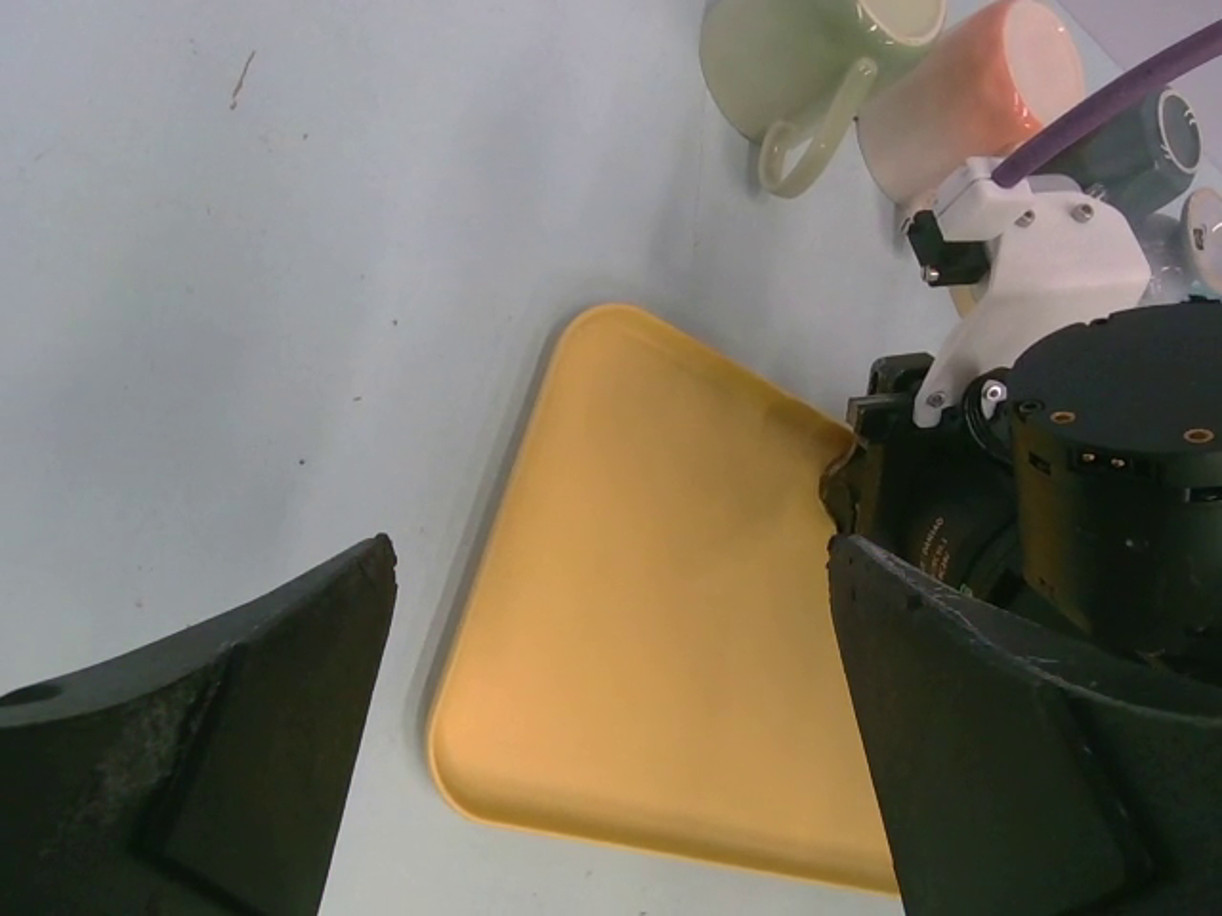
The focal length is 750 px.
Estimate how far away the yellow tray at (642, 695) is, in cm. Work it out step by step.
Real size ≈ 22.2 cm
Edge pixels: (655, 849), (740, 368)
Size in the image = √((740 − 655)² + (849 − 368)²) = 488 px
Depth = focal length × real size / size in the image = 750 × 22.2 / 488 = 34.1 cm
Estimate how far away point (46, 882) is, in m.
0.06
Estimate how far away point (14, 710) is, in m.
0.07
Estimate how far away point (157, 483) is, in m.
0.24
